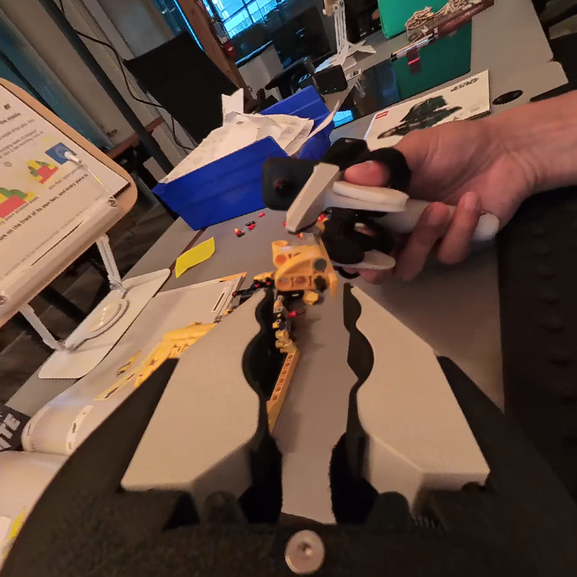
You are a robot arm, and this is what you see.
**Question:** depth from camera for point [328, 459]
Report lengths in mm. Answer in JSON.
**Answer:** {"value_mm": 204}

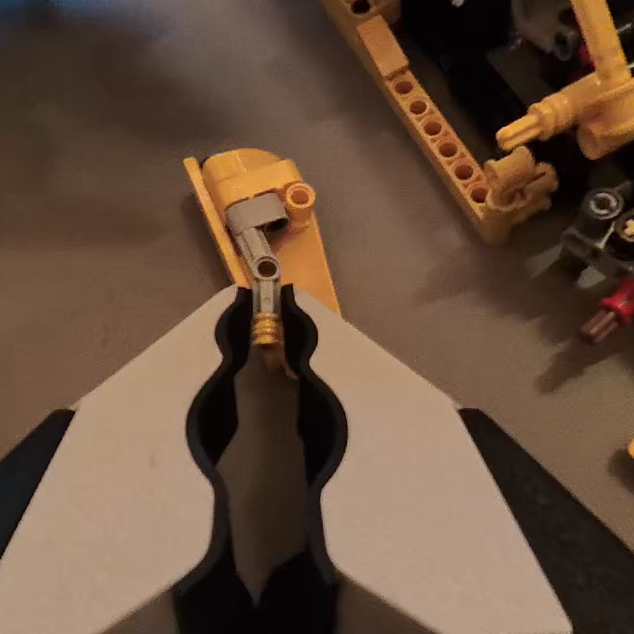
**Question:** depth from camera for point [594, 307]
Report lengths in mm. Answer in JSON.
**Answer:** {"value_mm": 151}

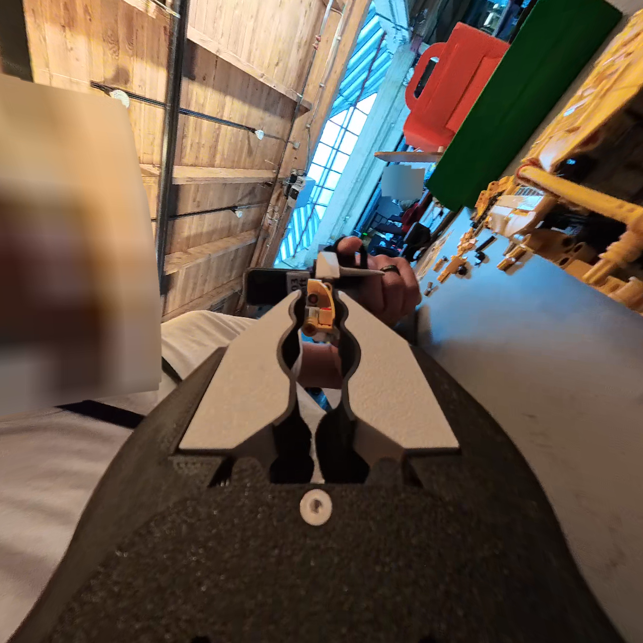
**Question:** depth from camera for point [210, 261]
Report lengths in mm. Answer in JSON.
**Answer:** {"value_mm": 4676}

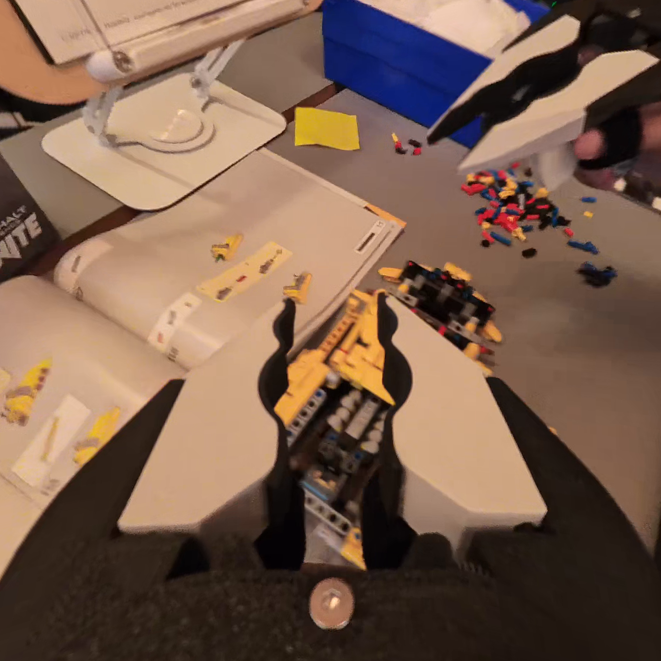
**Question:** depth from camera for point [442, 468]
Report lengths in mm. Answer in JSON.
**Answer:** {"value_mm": 71}

